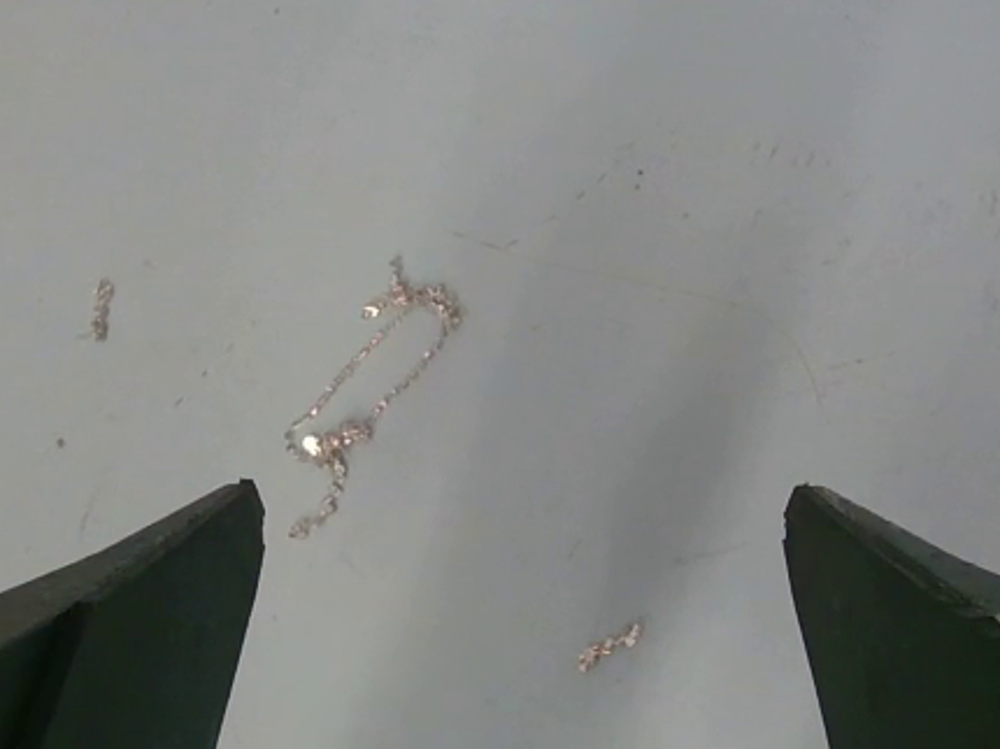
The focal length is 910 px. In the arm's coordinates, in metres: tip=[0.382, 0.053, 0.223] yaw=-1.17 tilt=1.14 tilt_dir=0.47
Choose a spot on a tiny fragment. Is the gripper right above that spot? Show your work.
Tiny fragment: at (629, 638)
Going straight down, the gripper lands at: (606, 574)
Error right in the image ≈ 0.008 m
Error up in the image ≈ -0.023 m
Image right, in the arm's axes = (cos(yaw), sin(yaw)) = (cos(-1.17), sin(-1.17)) = (0.390, -0.921)
Image up, in the arm's axes = (-sin(yaw), cos(yaw)) = (0.921, 0.390)
Move = error right · image right + error up · image up = 0.008 · (0.390, -0.921) + (-0.023) · (0.921, 0.390) = (-0.018, -0.016) m
Goal = tip + move = (0.382, 0.053) + (-0.018, -0.016) = (0.364, 0.037) m
Length of the move = √((-0.018)² + (-0.016)²) = 0.024 m
Lined up (within 0.02 m)? 0.024 ≥ 0.02, so no
